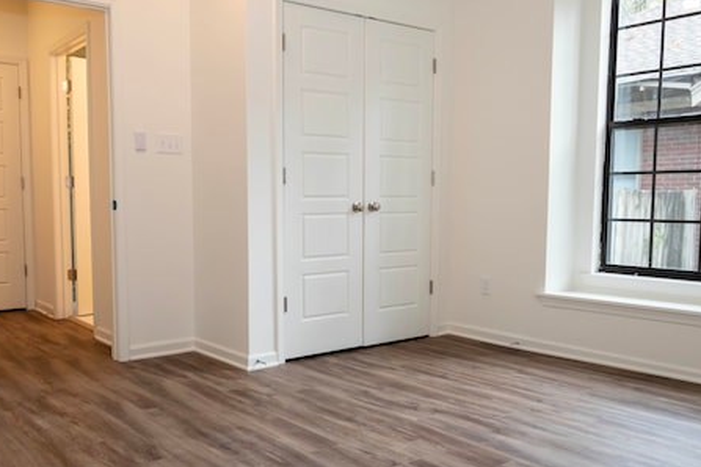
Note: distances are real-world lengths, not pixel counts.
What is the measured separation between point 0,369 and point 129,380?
886mm

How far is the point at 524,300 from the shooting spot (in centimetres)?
460

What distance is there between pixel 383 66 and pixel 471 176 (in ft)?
3.56

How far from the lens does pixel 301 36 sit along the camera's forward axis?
407 cm

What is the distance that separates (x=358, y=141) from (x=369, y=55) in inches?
23.4

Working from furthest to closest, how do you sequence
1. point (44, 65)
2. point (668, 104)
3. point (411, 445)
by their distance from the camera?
point (44, 65) > point (668, 104) > point (411, 445)

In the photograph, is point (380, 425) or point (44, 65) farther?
point (44, 65)

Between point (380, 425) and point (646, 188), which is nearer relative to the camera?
point (380, 425)

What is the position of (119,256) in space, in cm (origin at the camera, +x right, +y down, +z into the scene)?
(-148, 15, 398)

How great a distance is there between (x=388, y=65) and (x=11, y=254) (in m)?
3.86

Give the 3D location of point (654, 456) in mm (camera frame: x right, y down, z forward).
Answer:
(1230, 909, 2649)

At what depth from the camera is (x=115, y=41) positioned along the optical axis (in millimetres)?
3921

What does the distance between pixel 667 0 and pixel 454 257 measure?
7.23 feet

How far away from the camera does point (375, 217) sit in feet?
14.8

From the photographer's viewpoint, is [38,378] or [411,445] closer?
[411,445]

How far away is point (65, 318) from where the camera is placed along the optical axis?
5.37 metres

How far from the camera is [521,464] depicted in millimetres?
2520

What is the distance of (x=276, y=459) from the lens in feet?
8.22

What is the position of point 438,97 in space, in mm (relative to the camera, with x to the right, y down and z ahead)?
(654, -1020, 4907)

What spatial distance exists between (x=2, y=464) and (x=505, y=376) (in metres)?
2.71

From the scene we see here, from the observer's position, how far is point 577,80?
4.63 m

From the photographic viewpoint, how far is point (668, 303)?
4.10 metres

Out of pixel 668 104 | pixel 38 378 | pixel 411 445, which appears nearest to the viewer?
pixel 411 445
